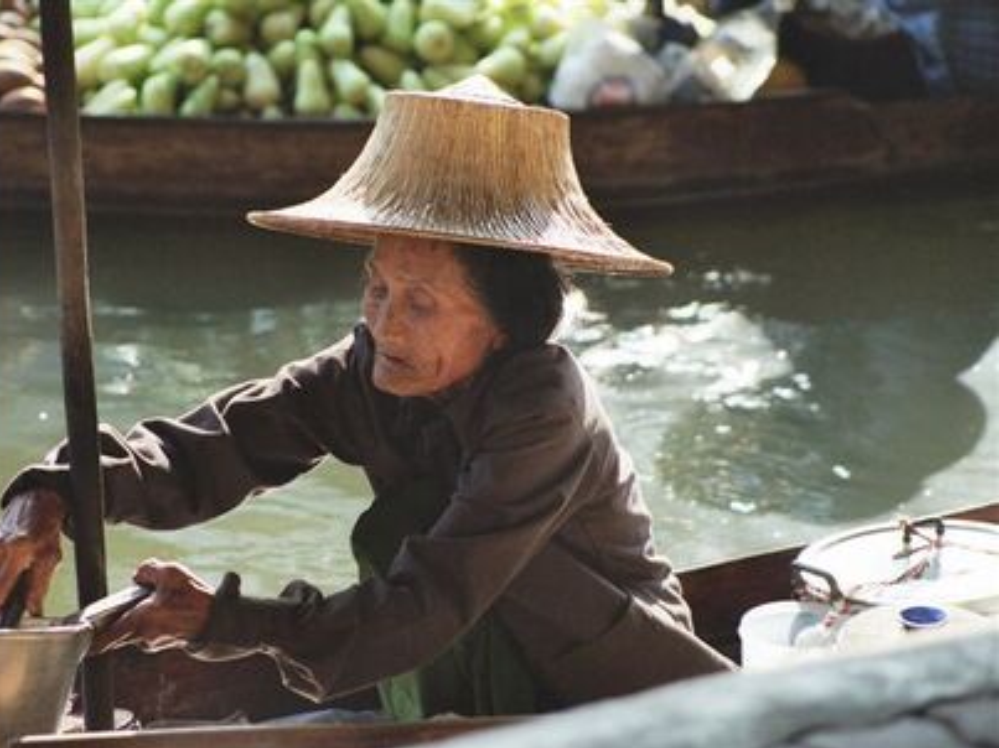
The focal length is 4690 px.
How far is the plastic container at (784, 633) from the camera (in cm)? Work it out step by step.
Edge pixels: (737, 634), (826, 634)
Actual size: about 8.9 cm
Size in the image = 826 - 737 = 89 px
Distance = focal length * actual size / size in the image = 4690 * 8.9 / 89 = 469.0 cm
